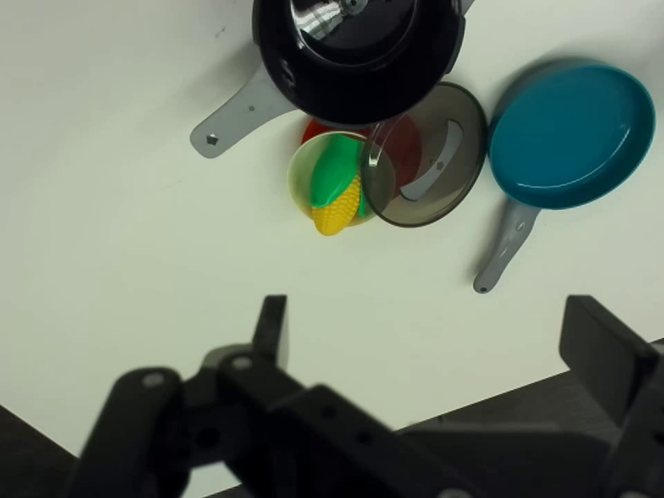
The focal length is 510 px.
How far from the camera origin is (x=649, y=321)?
518 millimetres

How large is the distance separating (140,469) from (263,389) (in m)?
0.029

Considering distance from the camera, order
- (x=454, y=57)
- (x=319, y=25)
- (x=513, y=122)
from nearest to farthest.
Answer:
(x=454, y=57), (x=319, y=25), (x=513, y=122)

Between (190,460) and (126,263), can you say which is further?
(126,263)

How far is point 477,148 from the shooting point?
40.2 centimetres

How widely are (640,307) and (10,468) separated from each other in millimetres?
2566

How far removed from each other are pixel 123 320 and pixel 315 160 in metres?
0.290

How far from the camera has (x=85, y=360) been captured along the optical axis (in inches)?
22.20

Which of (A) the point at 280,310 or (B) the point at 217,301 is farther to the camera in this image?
(B) the point at 217,301

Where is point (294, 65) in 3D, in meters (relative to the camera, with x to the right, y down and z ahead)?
(-0.025, -0.121, 0.335)

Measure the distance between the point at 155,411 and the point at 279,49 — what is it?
27.2 centimetres

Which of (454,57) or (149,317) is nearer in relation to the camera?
(454,57)

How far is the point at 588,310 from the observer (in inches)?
5.73

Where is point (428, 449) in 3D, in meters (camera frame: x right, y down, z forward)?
(0.016, 0.034, 0.086)

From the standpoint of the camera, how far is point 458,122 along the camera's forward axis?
0.382 meters

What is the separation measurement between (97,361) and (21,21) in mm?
358

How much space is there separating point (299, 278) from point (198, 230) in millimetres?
105

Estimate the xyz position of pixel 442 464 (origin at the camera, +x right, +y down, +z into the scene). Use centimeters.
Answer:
(1.7, 3.3, 7.8)

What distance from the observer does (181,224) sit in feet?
1.498

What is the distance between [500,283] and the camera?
491 mm

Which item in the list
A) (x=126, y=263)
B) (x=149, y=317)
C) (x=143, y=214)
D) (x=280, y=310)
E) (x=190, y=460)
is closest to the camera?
(x=190, y=460)

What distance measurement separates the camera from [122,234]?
46.3 cm

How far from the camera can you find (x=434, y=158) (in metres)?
0.375
